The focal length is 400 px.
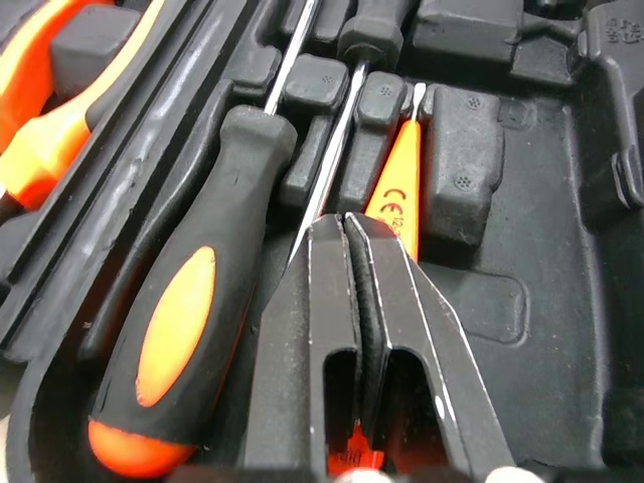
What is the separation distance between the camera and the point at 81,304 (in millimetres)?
86

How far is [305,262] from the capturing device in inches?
3.01

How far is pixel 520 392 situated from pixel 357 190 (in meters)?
0.067

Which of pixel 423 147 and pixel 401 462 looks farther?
pixel 423 147

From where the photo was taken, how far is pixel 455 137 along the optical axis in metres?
0.111

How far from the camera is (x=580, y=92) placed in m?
0.131

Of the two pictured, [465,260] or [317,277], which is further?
[465,260]

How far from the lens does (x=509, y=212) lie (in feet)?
0.398

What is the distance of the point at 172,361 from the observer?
0.079m

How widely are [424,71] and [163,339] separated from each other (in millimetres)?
121

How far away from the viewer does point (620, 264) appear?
10.4 cm

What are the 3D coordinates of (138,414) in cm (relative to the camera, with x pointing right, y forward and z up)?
(-3.5, 7.6, -3.3)

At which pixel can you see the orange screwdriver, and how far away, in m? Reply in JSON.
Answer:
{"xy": [395, 192], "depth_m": 0.107}

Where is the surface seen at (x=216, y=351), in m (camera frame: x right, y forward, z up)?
(-0.022, 0.084, -0.023)

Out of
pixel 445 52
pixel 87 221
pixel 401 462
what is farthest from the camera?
pixel 445 52

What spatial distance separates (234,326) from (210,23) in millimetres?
95

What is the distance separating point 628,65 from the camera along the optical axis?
0.118 metres

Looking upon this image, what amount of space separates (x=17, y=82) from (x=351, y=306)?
0.125 m
